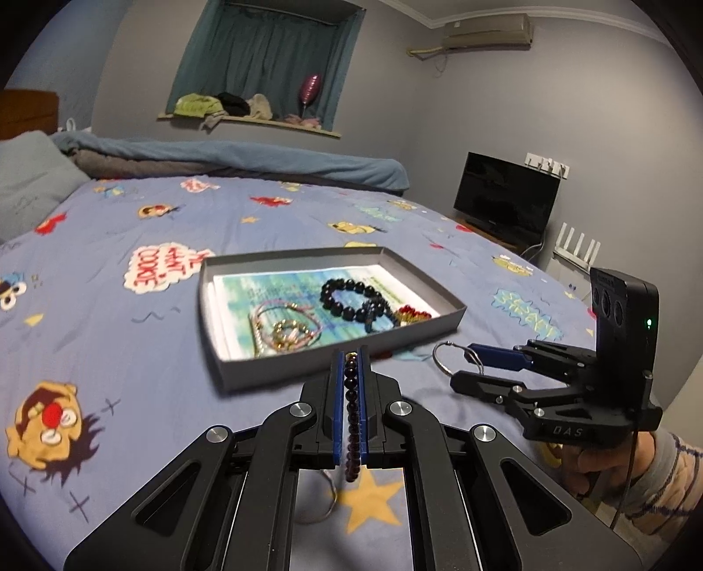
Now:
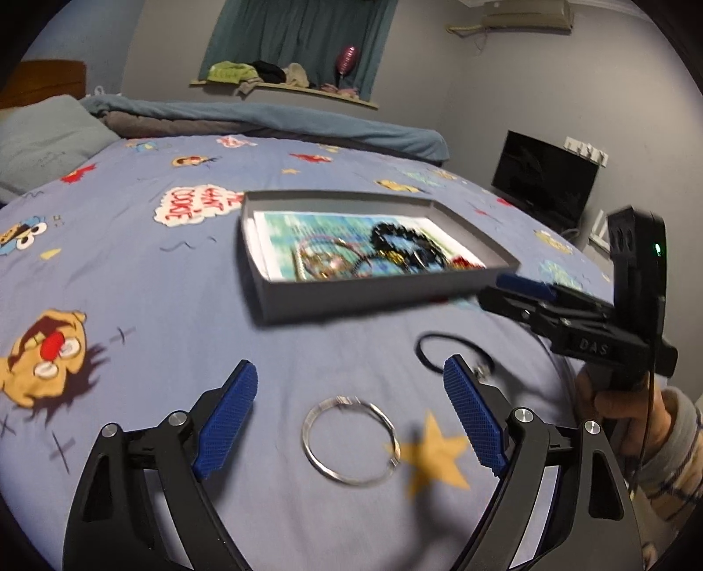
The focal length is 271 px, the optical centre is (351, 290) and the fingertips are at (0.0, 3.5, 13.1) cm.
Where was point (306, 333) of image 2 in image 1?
[260, 399]
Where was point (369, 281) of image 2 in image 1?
[317, 349]
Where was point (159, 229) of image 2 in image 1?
[129, 296]
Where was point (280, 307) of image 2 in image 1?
[237, 379]
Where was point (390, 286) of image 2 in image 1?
[337, 350]
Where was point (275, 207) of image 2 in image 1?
[232, 271]
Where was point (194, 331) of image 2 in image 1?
[169, 402]
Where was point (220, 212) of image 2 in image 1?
[183, 276]
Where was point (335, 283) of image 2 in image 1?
[285, 355]
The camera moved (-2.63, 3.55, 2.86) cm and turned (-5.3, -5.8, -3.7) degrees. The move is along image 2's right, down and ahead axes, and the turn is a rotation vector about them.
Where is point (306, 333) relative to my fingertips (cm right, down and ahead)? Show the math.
Same point in image 1: (260, 399)
Lens distortion: too large to triangulate
Depth by eye ≈ 17.9 cm
Right of the camera = (x − centre x) × depth ÷ focal length = (306 − 351) × 17.9 ÷ 271 = -3.0 cm
Down from the camera = (y − centre y) × depth ÷ focal length = (333 − 290) × 17.9 ÷ 271 = 2.8 cm
Offset = (right, down, depth) − fingertips = (-3.0, 2.8, 17.9) − (0.0, 3.5, 13.1) = (-3.0, -0.7, 4.8) cm
Between the fingers? no
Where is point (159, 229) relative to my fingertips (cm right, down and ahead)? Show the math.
Same point in image 1: (129, 296)
Lens distortion: too large to triangulate
Depth by eye ≈ 23.8 cm
Right of the camera ≈ -21.1 cm
Down from the camera ≈ -6.8 cm
Offset = (right, down, depth) − fingertips = (-21.1, -6.8, 23.8) − (0.0, 3.5, 13.1) = (-21.1, -10.3, 10.7) cm
Between the fingers? no
